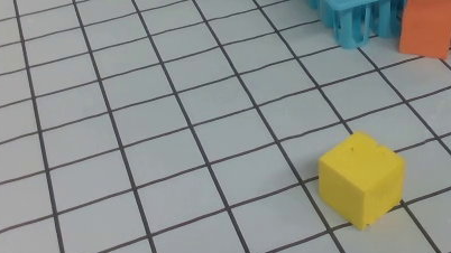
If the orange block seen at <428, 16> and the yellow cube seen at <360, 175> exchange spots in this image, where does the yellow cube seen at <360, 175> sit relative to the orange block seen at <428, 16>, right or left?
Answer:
right
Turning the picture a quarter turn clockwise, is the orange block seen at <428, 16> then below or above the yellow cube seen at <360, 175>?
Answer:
below
